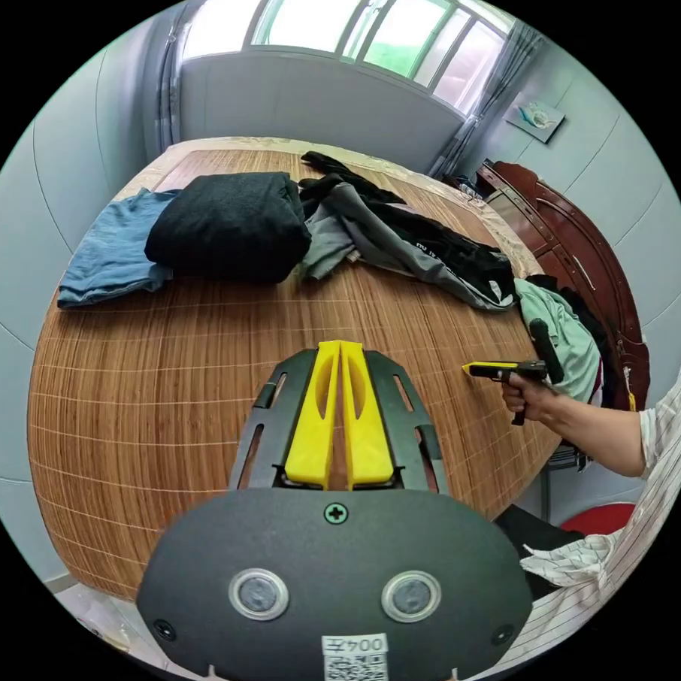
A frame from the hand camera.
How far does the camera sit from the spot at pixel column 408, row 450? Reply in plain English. Estimated at 2.6 inches.
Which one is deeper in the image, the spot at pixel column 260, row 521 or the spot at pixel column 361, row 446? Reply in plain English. That's the spot at pixel column 361, row 446.
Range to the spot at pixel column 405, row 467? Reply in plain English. 2.4 inches, roughly.
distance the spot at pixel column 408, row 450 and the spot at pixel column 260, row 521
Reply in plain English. I'd say 2.0 inches.
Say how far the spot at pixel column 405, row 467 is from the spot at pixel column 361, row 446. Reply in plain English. Just about 0.7 inches.
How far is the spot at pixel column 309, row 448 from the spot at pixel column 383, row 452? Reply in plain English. Approximately 1.0 inches.
